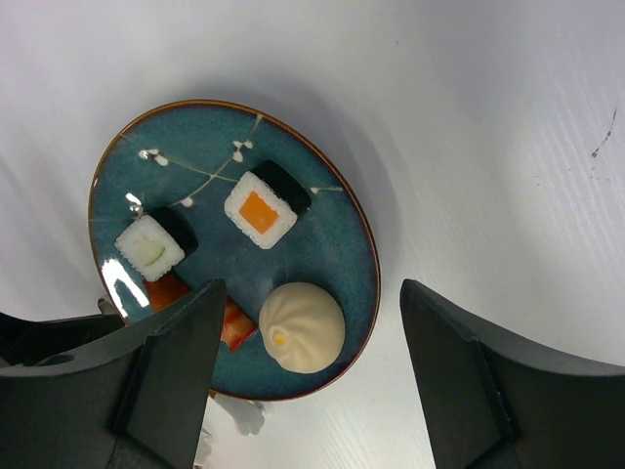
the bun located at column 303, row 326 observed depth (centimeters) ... 22.8
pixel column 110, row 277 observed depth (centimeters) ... 28.9
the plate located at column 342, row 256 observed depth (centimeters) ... 23.4
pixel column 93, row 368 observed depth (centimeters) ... 6.5
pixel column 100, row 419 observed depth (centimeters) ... 6.5
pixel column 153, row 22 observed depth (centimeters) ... 23.9
